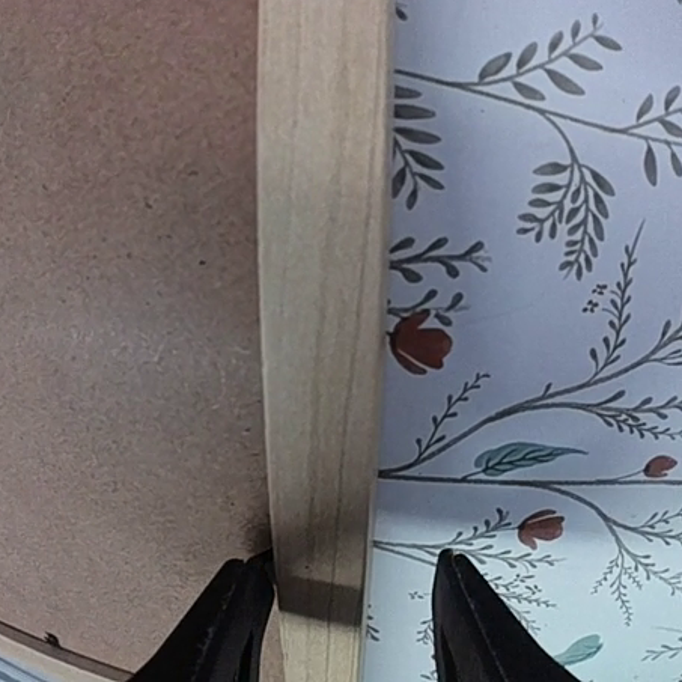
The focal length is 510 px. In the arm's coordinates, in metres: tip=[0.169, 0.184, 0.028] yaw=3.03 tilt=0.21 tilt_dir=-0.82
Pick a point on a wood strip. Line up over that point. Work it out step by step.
Wood strip: pixel (324, 8)
Going straight down, the gripper lands at: (348, 568)
Error right in the image ≈ -0.001 m
Error up in the image ≈ 0.102 m
Image right, in the arm's axes = (cos(yaw), sin(yaw)) = (cos(3.03), sin(3.03)) = (-0.994, 0.111)
Image up, in the arm's axes = (-sin(yaw), cos(yaw)) = (-0.111, -0.994)
Move = error right × image right + error up × image up = -0.001 × (-0.994, 0.111) + 0.102 × (-0.111, -0.994) = (-0.010, -0.101) m
New position = tip + move = (0.169, 0.184) + (-0.010, -0.101) = (0.159, 0.083) m
Length of the move = √((-0.010)² + (-0.101)²) = 0.101 m
Already lined up (within 0.02 m)? 0.101 ≥ 0.02, so no
